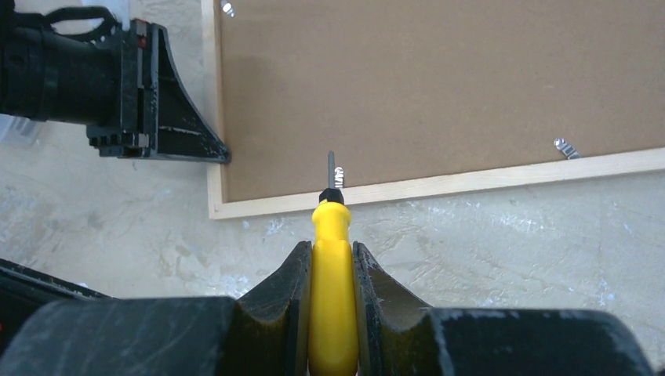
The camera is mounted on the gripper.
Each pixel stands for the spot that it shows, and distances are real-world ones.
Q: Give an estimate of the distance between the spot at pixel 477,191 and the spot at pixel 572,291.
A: 102 mm
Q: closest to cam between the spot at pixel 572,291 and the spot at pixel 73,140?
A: The spot at pixel 572,291
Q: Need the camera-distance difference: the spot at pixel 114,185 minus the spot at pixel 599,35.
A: 104 mm
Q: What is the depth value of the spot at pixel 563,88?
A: 266 mm
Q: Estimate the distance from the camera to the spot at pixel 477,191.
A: 280 mm
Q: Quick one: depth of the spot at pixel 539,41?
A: 274 mm
